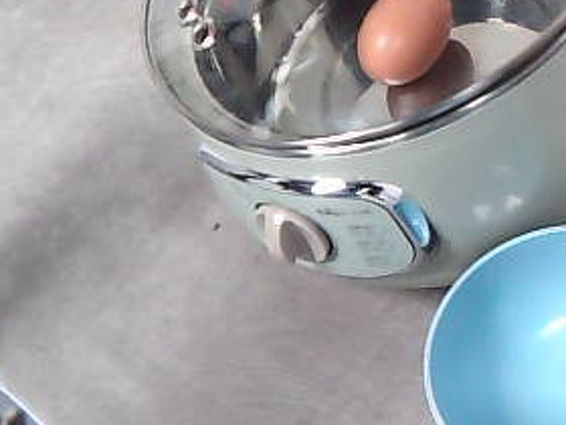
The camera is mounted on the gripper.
The distance from the camera to the spot at [286, 292] is 51 cm.
Measured from the camera, the closer of the steamer near [502, 122] and the brown egg near [405, 33] is the steamer.
In camera coordinates, the spot at [239, 39] has a depth of 47 cm.
